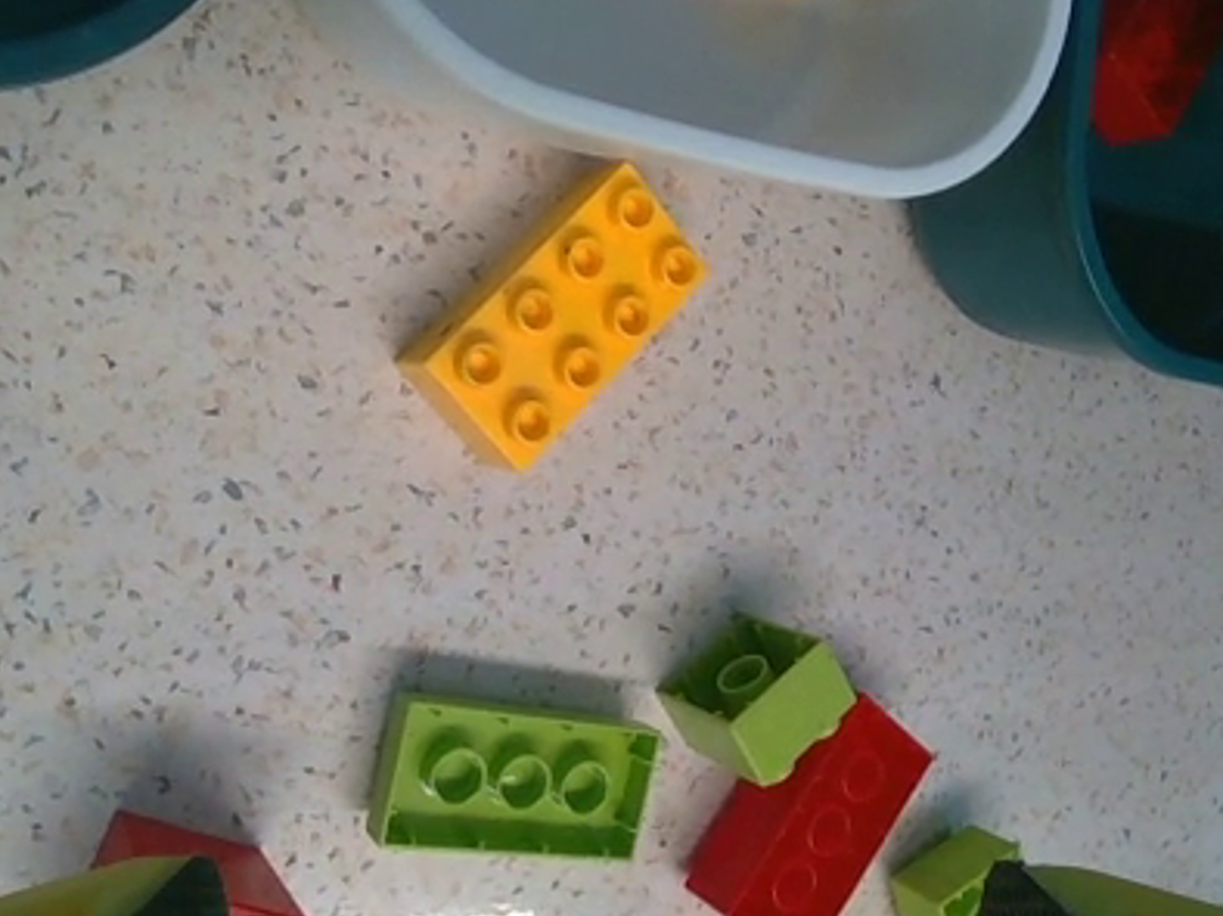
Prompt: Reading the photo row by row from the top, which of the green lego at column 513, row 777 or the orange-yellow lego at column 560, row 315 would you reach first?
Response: The orange-yellow lego

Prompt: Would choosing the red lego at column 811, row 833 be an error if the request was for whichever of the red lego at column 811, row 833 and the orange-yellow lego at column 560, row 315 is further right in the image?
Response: No

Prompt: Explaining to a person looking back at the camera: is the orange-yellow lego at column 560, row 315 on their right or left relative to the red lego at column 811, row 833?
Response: Right

